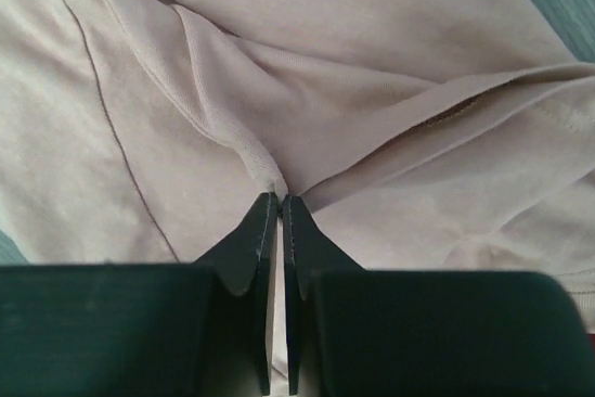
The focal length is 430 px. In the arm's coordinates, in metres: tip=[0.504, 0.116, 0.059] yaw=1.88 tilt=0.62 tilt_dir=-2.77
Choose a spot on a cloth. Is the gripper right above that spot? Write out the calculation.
Cloth: pixel (169, 60)
Going straight down, the gripper lands at: (282, 186)
Offset right in the picture ≈ -0.042 m
Offset up in the picture ≈ 0.048 m
Picture right, in the arm's axes = (cos(yaw), sin(yaw)) = (cos(1.88), sin(1.88)) = (-0.304, 0.953)
Picture up, in the arm's axes = (-sin(yaw), cos(yaw)) = (-0.953, -0.304)
Move = offset right × picture right + offset up × picture up = -0.042 × (-0.304, 0.953) + 0.048 × (-0.953, -0.304) = (-0.033, -0.055) m
Goal = tip + move = (0.504, 0.116) + (-0.033, -0.055) = (0.471, 0.061) m
Distance to move = √((-0.033)² + (-0.055)²) = 0.064 m
Lined up (within 0.02 m)? 0.064 ≥ 0.02, so no
